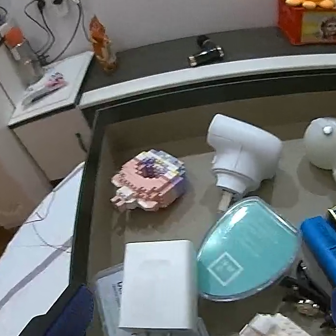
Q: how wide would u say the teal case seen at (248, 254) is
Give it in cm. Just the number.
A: 6.7
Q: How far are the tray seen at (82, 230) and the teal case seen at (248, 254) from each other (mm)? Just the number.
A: 108
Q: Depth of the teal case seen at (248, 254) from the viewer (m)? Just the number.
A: 0.175
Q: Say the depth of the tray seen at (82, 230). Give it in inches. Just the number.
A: 7.2
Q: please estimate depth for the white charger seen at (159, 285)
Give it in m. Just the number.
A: 0.147
